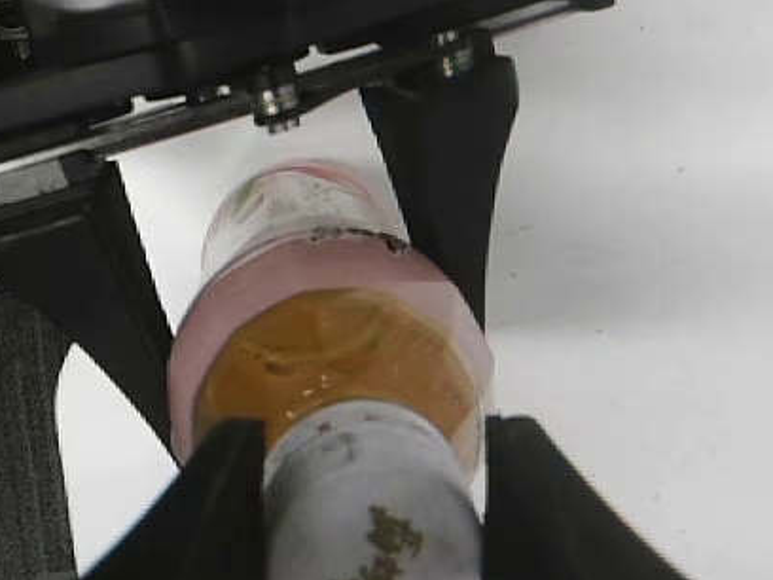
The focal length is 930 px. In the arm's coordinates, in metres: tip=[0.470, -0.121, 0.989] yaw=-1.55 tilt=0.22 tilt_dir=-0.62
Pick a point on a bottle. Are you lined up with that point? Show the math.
Bottle: at (326, 330)
Going straight down, the gripper lands at: (378, 489)
Error right in the image ≈ -0.003 m
Error up in the image ≈ 0.011 m
Image right, in the arm's axes = (cos(yaw), sin(yaw)) = (cos(-1.55), sin(-1.55)) = (0.021, -1.000)
Image up, in the arm's axes = (-sin(yaw), cos(yaw)) = (1.000, 0.021)
Move = error right · image right + error up · image up = -0.003 · (0.021, -1.000) + 0.011 · (1.000, 0.021) = (0.011, 0.003) m
Goal = tip + move = (0.470, -0.121) + (0.011, 0.003) = (0.481, -0.118) m
Distance to move = √(0.011² + 0.003²) = 0.011 m
Lined up (within 0.02 m)? 0.011 < 0.02, so yes
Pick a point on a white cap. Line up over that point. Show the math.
White cap: at (370, 558)
Going straight down, the gripper lands at: (378, 489)
Error right in the image ≈ -0.002 m
Error up in the image ≈ -0.006 m
Image right, in the arm's axes = (cos(yaw), sin(yaw)) = (cos(-1.55), sin(-1.55)) = (0.021, -1.000)
Image up, in the arm's axes = (-sin(yaw), cos(yaw)) = (1.000, 0.021)
Move = error right · image right + error up · image up = -0.002 · (0.021, -1.000) + (-0.006) · (1.000, 0.021) = (-0.006, 0.002) m
Goal = tip + move = (0.470, -0.121) + (-0.006, 0.002) = (0.464, -0.119) m
Distance to move = √((-0.006)² + 0.002²) = 0.006 m
Lined up before moving (within 0.02 m)? 0.006 < 0.02, so yes
